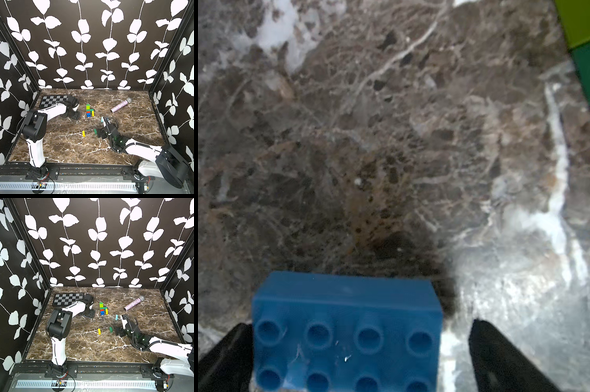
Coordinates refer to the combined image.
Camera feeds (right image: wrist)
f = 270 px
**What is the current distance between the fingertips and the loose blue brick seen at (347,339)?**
1.2 cm

